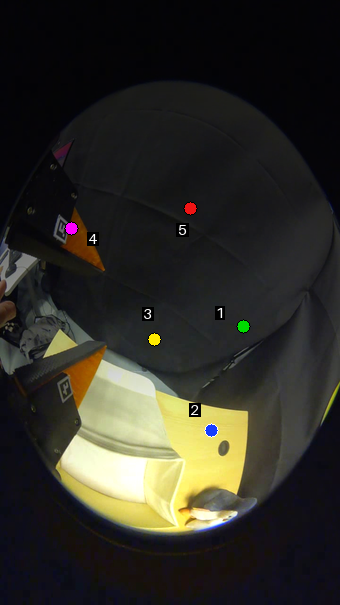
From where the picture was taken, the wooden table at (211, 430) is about 33.8 cm away.
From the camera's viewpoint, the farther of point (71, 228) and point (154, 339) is point (154, 339).
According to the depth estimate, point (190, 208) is 39.2 cm from the camera.
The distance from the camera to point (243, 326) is 56.9 cm.
